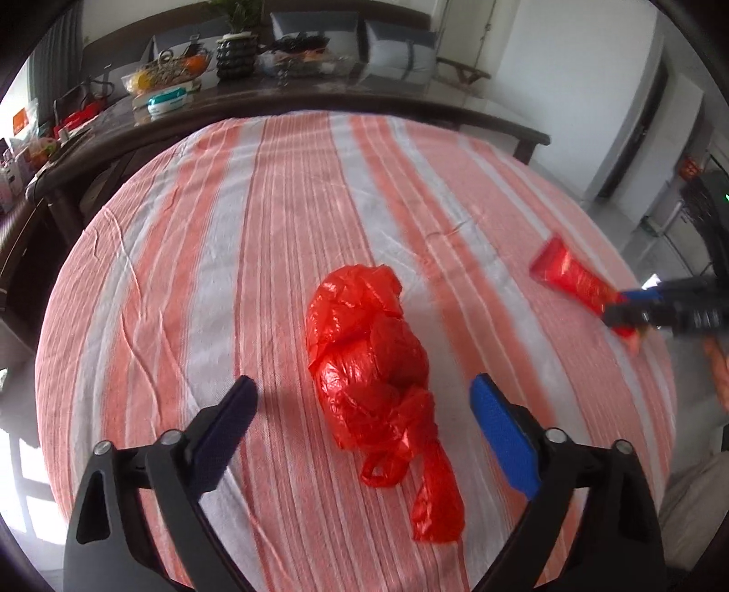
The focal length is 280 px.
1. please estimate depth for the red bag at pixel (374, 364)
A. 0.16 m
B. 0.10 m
B
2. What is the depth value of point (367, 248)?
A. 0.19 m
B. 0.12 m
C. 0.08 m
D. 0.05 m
A
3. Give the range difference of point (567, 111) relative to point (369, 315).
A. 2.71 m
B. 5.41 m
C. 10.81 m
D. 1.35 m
D
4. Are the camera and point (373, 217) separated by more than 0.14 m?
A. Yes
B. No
A
